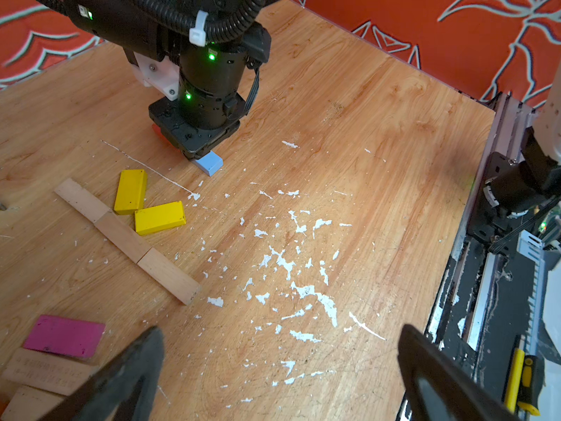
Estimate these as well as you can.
Which side should I shove the yellow block at (130, 195) from, left or right, so it slides out of the frame across the more distant side edge? Answer in JSON.
=> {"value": "left"}
Were the blue block at (210, 162) moved across to the gripper's other side, would it appear left of the gripper in the image? Answer in JSON.
=> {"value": "no"}
From the camera's view, to catch the magenta block at (58, 335) before it topples sideways into the blue block at (210, 162), put the support on its left or right side? Answer in JSON.
=> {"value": "right"}
A stop to keep the yellow block at (130, 195) from being dragged toward the gripper should go on which side of the yellow block at (130, 195), left or right, in the camera's view? Answer in JSON.
=> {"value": "right"}
If the camera swivels sideways, in which direction, left or right, is the magenta block at (58, 335) lost before it is ever centred? Answer in JSON.
=> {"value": "right"}
